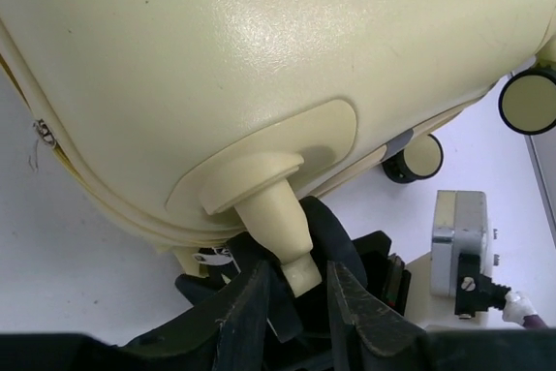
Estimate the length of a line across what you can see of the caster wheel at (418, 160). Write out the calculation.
Real size ~ 6.6 cm
Endpoints: (392, 180), (440, 145)
Apparent size = sqrt((440 - 392)**2 + (180 - 145)**2) = 59 px
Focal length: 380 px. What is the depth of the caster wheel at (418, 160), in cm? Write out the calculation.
Depth = focal length * real size / apparent size = 380 * 6.6 / 59 = 42.5 cm
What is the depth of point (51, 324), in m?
0.274
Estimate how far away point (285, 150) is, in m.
0.146
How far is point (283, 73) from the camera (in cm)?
13.7
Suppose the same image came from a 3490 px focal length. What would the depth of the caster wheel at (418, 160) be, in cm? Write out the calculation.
Depth = focal length * real size / apparent size = 3490 * 6.6 / 59 = 390.4 cm
